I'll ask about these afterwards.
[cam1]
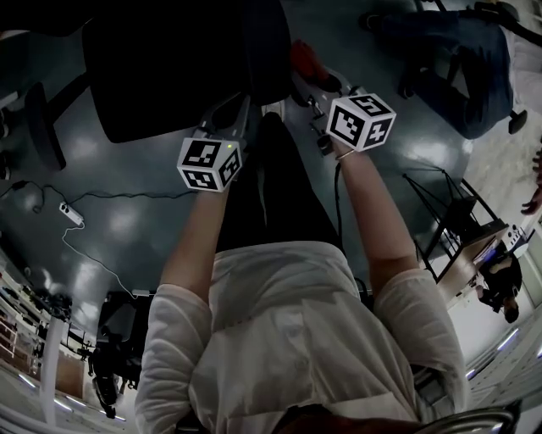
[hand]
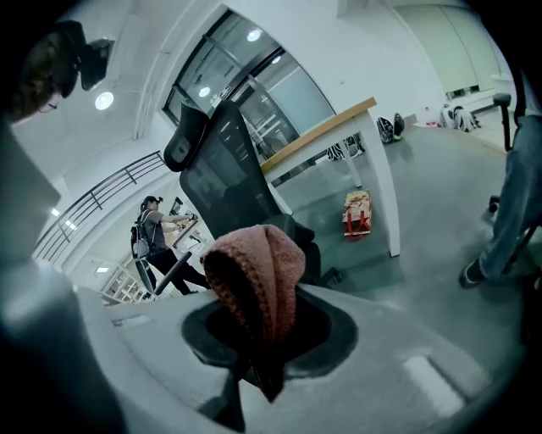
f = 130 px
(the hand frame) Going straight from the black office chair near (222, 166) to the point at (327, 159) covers 2.76 meters.
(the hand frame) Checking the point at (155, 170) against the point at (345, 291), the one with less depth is the point at (345, 291).
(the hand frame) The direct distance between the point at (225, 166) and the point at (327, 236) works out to 0.91 meters.
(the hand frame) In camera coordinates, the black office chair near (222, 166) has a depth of 0.41 meters.
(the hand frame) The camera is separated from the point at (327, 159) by 2.53 meters.
